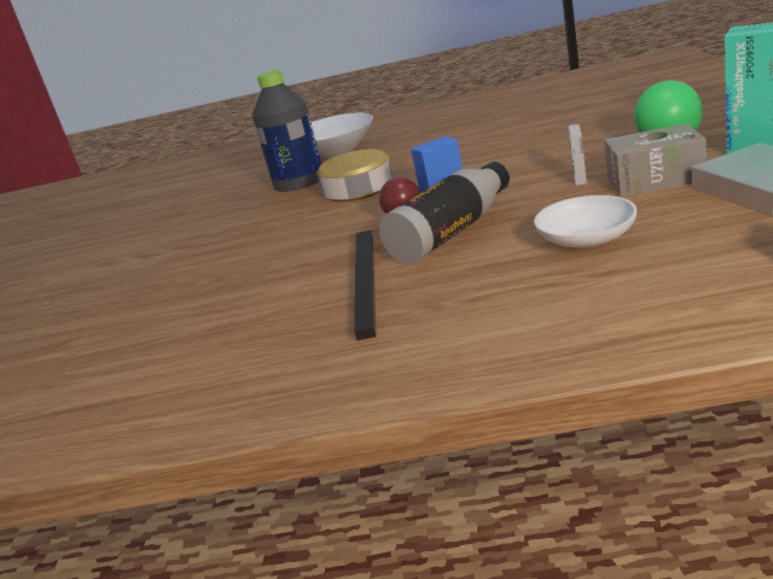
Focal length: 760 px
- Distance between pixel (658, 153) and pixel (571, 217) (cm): 10.5
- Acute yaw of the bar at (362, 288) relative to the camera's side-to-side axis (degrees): 88
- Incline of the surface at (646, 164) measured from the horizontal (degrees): 90
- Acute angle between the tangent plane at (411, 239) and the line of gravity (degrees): 0
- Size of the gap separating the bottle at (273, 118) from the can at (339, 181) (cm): 3.6
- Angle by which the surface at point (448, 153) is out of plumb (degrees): 0
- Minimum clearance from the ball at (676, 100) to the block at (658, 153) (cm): 3.2
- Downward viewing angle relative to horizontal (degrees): 26
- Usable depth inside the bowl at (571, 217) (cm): 2.1
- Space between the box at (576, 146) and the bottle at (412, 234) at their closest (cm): 6.4
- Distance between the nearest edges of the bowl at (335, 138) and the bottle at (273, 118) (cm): 0.8
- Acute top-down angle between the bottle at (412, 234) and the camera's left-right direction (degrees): 48
